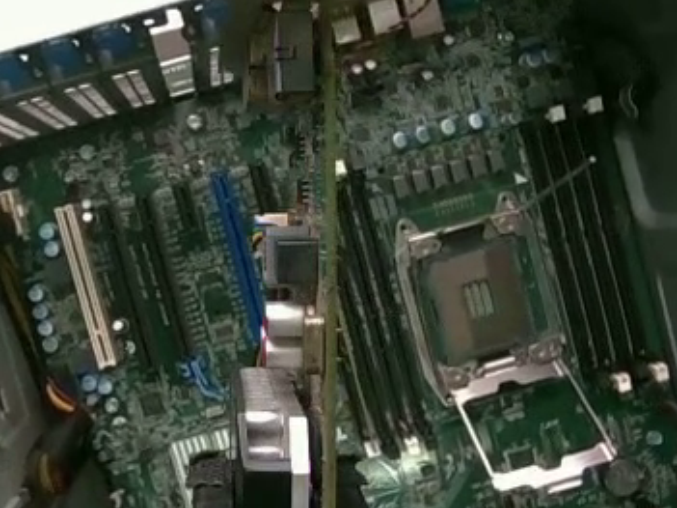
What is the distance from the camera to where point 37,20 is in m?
0.24

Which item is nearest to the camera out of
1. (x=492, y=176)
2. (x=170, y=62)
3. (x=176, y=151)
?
(x=170, y=62)

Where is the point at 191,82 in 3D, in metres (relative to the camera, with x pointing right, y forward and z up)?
(-0.070, 0.359, 0.082)

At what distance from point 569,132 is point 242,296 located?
0.19m

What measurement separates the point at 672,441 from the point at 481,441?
10.6 cm

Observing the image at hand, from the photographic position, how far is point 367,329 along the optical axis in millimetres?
411

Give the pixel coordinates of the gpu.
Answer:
[321, 321]

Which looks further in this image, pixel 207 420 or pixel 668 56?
pixel 207 420

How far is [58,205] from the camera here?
38.4 cm

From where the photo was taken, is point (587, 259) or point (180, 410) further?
point (587, 259)

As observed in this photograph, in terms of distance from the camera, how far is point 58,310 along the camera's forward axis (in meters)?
0.39

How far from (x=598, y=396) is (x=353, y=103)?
0.676ft

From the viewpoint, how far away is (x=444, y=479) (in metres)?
0.42

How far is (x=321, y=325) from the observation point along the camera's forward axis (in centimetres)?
13.7

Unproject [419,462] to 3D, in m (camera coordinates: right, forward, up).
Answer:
(0.042, 0.419, -0.112)

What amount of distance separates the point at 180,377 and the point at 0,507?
123mm

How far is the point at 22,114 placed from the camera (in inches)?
12.36

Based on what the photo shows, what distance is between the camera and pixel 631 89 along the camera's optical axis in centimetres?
40.1
